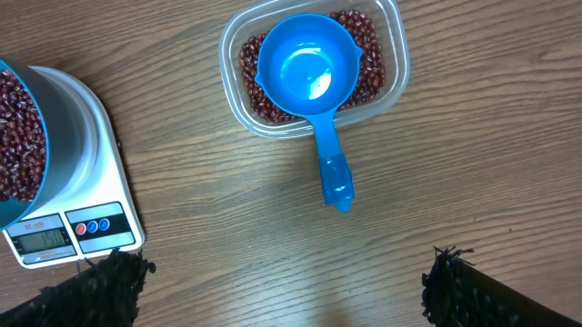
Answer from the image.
(1) Shift needed to aim at the small blue scoop, excluding any forward motion? Round it.
Solution: The offset is 2 centimeters right and 3 centimeters up.
(2) how far forward must the claw go to be level with the small blue scoop
Round it.
Solution: The small blue scoop: 24 centimeters.
(3) How close are the fingertips to the scale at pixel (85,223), distance-wise? Round it.
Solution: I estimate 34 centimeters.
